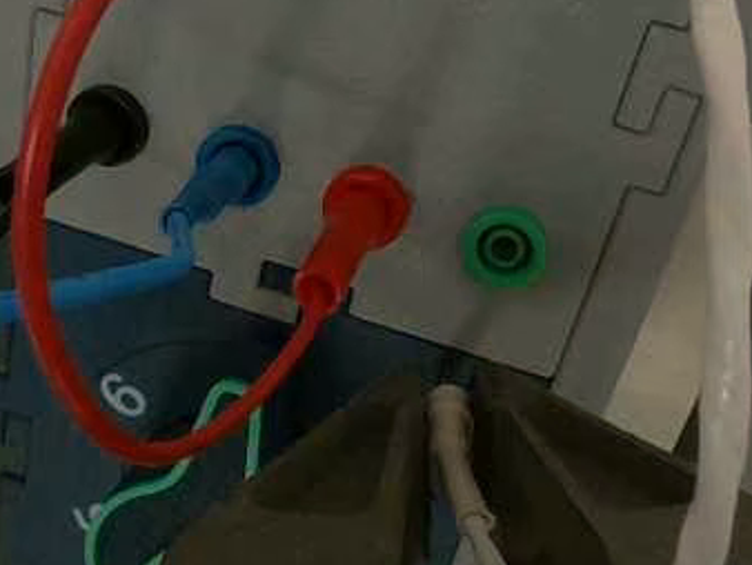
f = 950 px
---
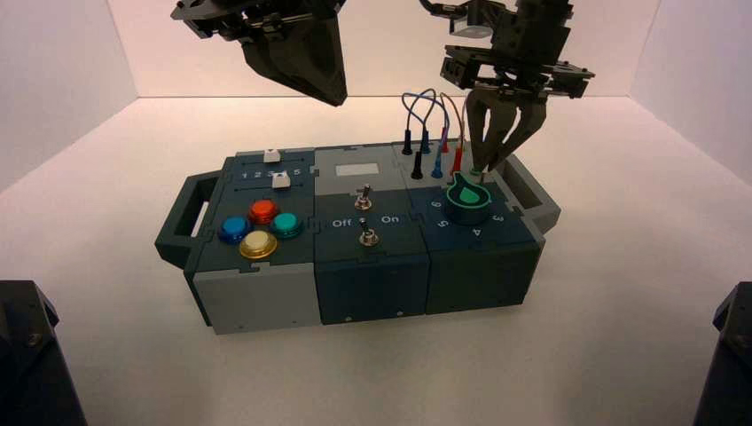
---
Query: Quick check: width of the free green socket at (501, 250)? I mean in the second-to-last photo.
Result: Around 13 millimetres, I'd say.
